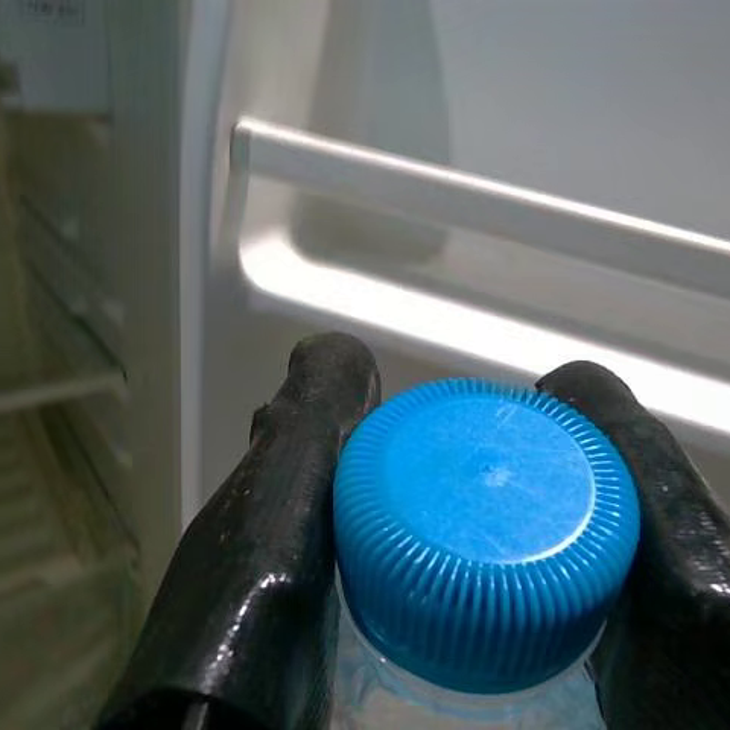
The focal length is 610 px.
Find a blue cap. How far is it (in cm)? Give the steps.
Pixel: (485, 510)
Edges: (434, 682), (522, 387)
Apparent size = √((522 - 434)² + (682 - 387)²) = 308 px
Actual size ≈ 3.4 cm
Distance from the camera = focal length × actual size / apparent size = 610 × 3.4 / 308 = 6.7 cm
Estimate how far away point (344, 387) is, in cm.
8.1
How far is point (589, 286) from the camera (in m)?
0.168
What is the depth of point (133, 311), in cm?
37.1
